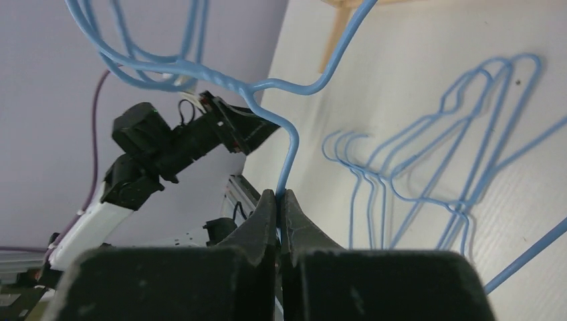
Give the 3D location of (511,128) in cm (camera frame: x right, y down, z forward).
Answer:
(25.1, -3.6, 31.3)

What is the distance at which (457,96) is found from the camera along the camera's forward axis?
1.200 feet

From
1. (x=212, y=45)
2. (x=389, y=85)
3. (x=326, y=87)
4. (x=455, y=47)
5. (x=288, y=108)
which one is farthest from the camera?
(x=212, y=45)

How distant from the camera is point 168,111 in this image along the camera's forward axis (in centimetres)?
80.6

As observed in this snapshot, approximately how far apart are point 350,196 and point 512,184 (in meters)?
0.24

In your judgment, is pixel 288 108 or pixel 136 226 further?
pixel 136 226

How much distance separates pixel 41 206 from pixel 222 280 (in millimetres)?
949

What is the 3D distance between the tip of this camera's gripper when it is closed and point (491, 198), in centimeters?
29.3

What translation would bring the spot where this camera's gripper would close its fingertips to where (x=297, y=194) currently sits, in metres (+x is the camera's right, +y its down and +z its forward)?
(0.036, 0.055, 0.482)

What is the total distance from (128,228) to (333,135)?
698mm

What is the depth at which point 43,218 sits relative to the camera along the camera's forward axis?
757mm

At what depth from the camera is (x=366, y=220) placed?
46.6 cm

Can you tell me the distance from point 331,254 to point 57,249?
608 millimetres

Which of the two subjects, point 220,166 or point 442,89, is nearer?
point 442,89

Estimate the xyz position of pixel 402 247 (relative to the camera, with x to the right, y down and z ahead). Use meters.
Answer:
(0.170, 0.122, 0.406)

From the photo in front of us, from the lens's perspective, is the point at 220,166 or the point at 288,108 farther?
the point at 220,166

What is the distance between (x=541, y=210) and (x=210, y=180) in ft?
2.70

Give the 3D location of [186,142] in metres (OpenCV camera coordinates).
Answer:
(-0.148, -0.029, 0.446)

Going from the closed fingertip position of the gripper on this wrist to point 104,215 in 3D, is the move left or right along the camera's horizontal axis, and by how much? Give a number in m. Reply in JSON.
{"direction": "left", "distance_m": 0.287}

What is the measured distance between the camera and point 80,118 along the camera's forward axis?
2.345 feet

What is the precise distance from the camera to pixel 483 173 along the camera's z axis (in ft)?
1.09

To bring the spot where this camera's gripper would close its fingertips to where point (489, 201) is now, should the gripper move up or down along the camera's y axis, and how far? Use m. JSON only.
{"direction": "down", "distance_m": 0.028}

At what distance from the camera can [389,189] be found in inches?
17.16

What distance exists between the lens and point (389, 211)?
43.1 centimetres

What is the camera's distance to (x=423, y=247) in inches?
14.97

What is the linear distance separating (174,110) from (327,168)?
492 millimetres

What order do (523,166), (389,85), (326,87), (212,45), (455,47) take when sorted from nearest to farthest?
(523,166) < (455,47) < (389,85) < (326,87) < (212,45)
